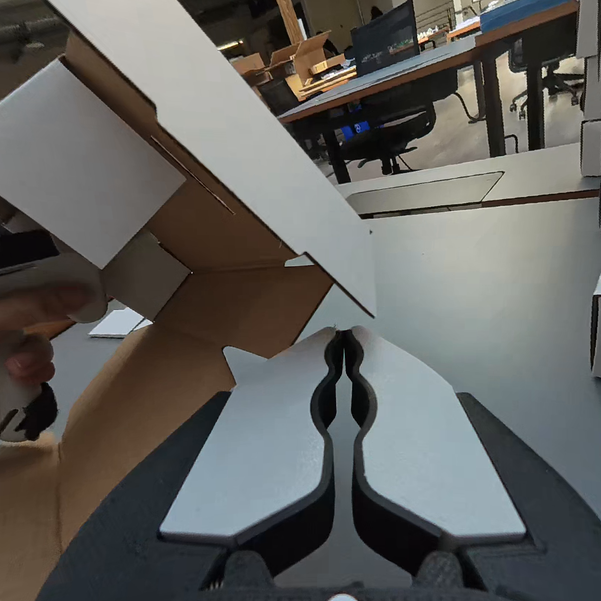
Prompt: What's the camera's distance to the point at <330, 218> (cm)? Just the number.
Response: 12.1

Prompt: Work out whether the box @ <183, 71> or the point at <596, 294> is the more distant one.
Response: point at <596, 294>

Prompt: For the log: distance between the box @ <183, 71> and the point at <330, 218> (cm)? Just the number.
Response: 5.1

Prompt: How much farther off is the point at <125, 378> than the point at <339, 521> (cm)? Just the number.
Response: 7.4

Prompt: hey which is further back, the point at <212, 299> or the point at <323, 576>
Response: point at <212, 299>

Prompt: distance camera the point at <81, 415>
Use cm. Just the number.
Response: 25.4

